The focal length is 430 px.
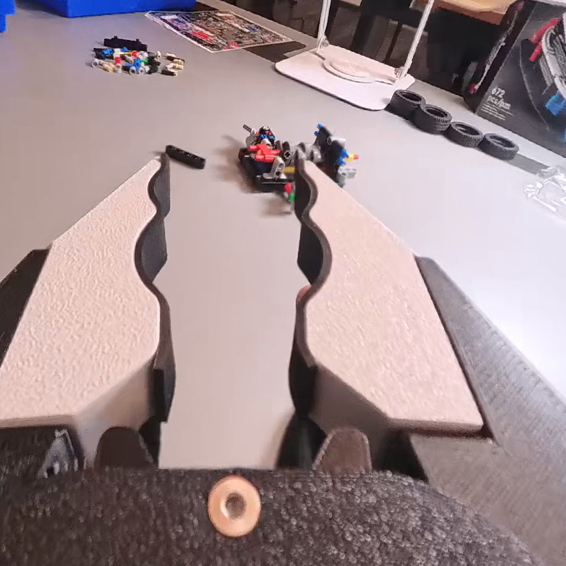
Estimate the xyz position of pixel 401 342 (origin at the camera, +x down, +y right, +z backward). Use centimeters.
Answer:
(0.9, 1.9, -8.0)

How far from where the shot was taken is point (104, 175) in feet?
1.061

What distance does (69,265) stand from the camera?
3.39 inches

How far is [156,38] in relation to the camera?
555 mm

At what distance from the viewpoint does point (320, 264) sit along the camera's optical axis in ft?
0.330

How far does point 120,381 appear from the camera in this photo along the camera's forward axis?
6.9 centimetres

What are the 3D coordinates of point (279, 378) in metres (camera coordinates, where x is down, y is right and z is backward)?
(0.048, -0.004, -0.251)

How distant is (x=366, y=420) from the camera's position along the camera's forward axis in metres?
0.072

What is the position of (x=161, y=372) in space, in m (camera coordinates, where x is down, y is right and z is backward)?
(0.014, -0.021, -0.073)

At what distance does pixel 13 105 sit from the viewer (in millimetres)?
355

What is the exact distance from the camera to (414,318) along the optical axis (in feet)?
0.275

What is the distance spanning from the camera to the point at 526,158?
565 mm
